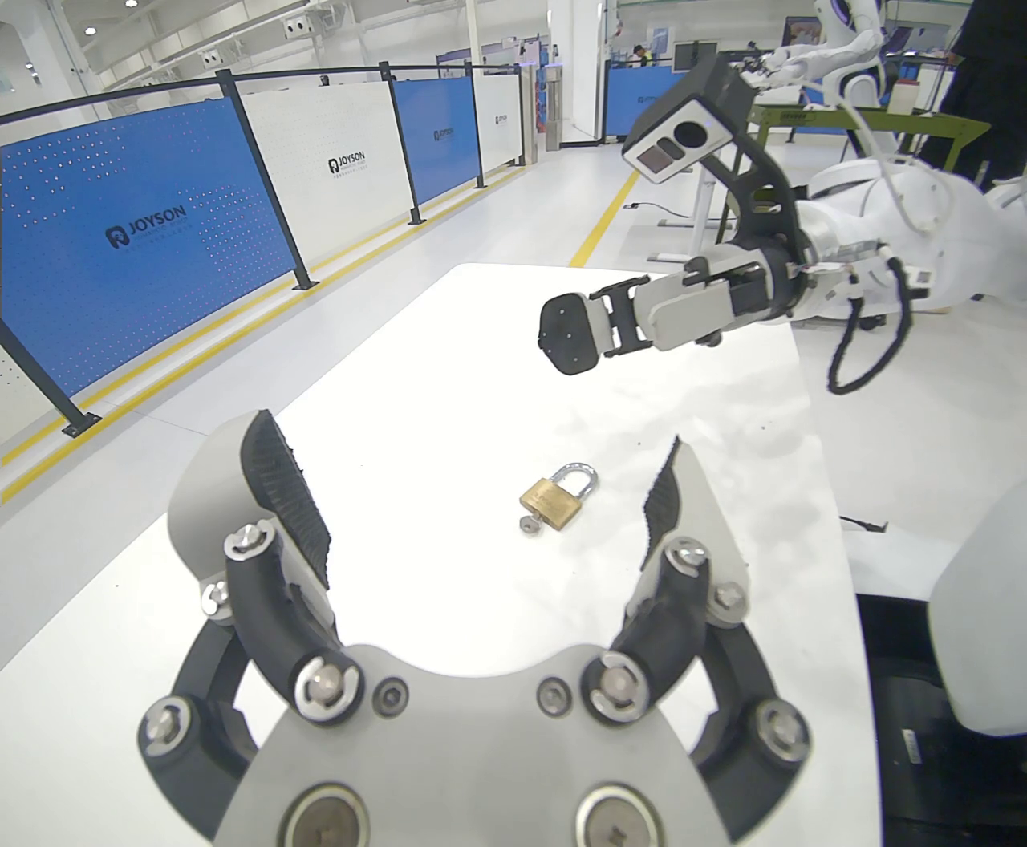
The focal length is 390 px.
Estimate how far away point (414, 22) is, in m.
4.303
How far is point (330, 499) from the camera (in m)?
0.375
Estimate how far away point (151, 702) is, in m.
0.247
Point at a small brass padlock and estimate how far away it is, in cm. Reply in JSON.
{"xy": [550, 504], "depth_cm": 33.3}
